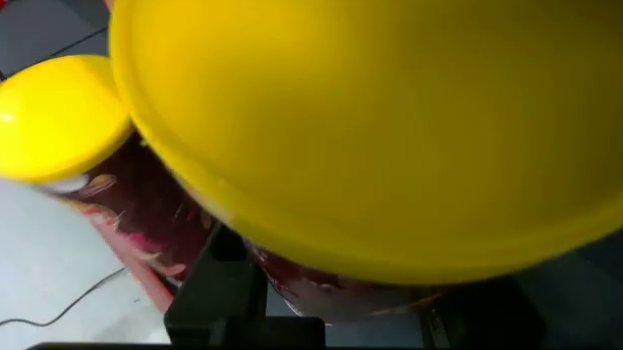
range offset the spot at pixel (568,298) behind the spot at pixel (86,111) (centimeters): 16.8
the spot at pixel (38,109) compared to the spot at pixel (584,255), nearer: spot at pixel (38,109)
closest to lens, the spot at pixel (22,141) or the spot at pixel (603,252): spot at pixel (22,141)
